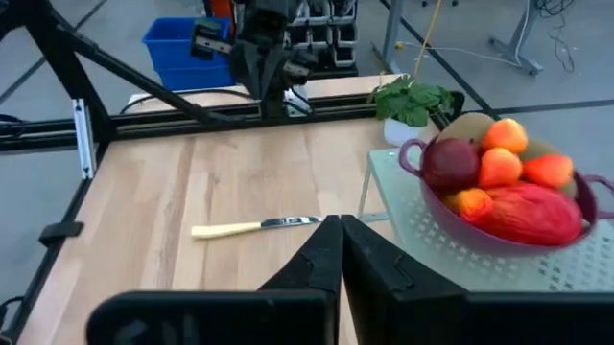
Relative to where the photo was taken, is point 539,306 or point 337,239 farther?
point 337,239

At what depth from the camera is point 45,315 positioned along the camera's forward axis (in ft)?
1.36

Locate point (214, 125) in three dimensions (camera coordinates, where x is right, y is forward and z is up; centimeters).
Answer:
(-20.5, 68.2, 10.9)

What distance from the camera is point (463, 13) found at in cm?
345.7

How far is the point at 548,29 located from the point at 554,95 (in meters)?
1.36

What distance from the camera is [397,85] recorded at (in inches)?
23.10

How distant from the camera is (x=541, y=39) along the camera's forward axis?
3.00 metres

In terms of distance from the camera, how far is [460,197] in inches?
10.12

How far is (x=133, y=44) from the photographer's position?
273.1 centimetres

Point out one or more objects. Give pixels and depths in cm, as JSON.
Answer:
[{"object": "purple-red bowl", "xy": [452, 216], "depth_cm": 25.8}, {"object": "fruit", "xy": [504, 182], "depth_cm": 25.7}]

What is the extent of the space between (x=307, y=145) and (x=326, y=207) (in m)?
0.17

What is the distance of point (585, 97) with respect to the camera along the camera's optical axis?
91.28 inches

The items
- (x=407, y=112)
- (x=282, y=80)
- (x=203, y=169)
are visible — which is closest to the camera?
(x=282, y=80)

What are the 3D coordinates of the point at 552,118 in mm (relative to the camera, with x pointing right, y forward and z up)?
(1707, 2146, 392)

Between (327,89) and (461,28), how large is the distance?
3.13 m

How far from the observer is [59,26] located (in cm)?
50.0

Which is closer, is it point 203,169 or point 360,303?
point 360,303

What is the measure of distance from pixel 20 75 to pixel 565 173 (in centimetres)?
348.5
